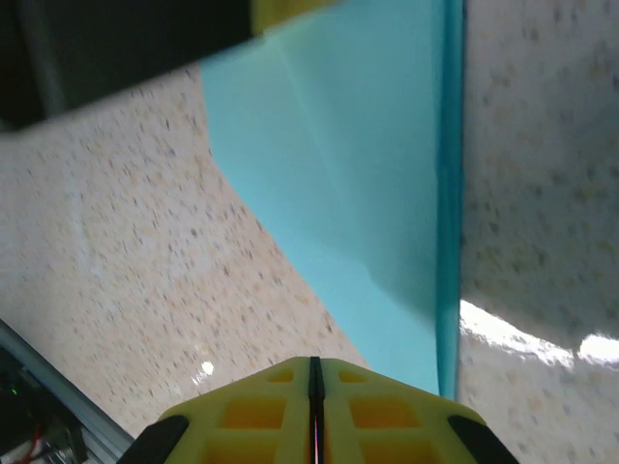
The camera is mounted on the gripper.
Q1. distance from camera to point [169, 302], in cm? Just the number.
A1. 20.2

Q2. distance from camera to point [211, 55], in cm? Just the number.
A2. 6.3

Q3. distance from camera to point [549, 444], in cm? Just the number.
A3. 10.4

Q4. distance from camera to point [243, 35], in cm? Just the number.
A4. 6.3

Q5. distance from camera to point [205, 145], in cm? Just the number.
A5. 15.3

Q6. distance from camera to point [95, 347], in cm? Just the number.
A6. 28.3

